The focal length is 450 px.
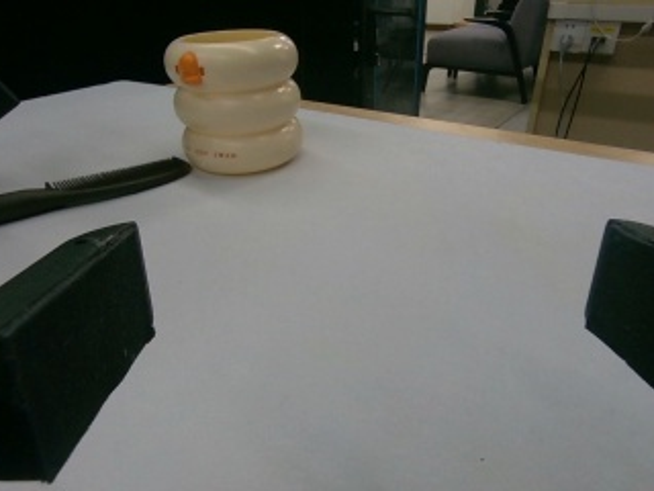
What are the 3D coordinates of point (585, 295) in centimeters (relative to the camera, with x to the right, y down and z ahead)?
(12.6, 2.4, 21.4)

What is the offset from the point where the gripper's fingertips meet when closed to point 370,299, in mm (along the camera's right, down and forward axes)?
(11, 20, 108)

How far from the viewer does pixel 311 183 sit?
34.6 centimetres

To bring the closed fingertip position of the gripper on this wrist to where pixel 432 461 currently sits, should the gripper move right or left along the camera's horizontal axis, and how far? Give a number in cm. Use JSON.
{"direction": "right", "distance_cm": 2.4}

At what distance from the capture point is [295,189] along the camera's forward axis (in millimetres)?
337

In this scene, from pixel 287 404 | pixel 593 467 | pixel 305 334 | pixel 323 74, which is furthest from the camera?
pixel 323 74

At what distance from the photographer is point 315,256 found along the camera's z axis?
25.7cm

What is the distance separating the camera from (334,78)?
63.55 inches

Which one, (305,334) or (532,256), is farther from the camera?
(532,256)

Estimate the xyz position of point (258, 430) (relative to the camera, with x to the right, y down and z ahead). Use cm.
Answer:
(-2.5, 6.7, 16.1)

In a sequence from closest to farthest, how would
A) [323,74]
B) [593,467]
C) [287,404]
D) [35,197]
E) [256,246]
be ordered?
[593,467], [287,404], [256,246], [35,197], [323,74]

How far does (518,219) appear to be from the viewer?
282 millimetres

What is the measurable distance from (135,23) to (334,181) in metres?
1.31

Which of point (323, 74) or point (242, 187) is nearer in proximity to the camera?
point (242, 187)

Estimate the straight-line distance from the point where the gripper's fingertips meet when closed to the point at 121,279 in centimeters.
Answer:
5.8

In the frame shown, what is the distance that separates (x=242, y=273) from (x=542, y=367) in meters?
0.15

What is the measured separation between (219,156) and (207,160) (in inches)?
0.51

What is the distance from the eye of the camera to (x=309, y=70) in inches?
59.83

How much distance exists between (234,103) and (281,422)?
0.24 m

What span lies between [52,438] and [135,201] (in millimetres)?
295

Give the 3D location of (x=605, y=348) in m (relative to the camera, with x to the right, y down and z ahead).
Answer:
(0.117, 0.043, 0.183)

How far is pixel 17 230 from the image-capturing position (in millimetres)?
299

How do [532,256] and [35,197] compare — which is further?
[35,197]

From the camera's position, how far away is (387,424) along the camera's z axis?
0.523 ft

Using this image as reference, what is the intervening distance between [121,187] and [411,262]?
8.91 inches

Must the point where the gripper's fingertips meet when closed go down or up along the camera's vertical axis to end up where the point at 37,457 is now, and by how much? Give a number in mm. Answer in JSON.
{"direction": "down", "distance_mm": 22}

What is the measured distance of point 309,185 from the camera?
1.127 ft
